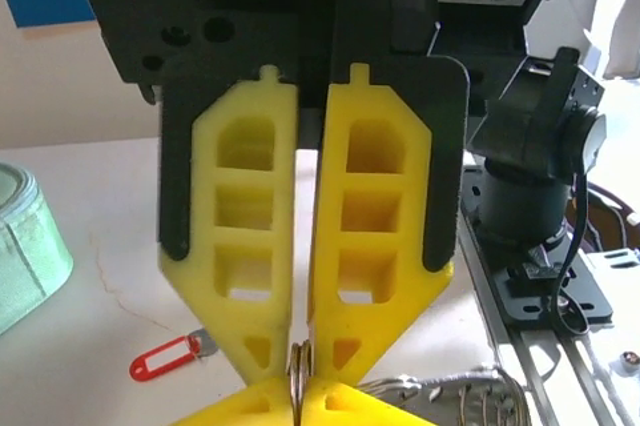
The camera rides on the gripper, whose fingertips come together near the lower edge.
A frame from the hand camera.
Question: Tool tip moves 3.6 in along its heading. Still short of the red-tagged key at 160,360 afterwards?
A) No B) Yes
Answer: B

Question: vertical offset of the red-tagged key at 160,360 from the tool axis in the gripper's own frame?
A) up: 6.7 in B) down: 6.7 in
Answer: B

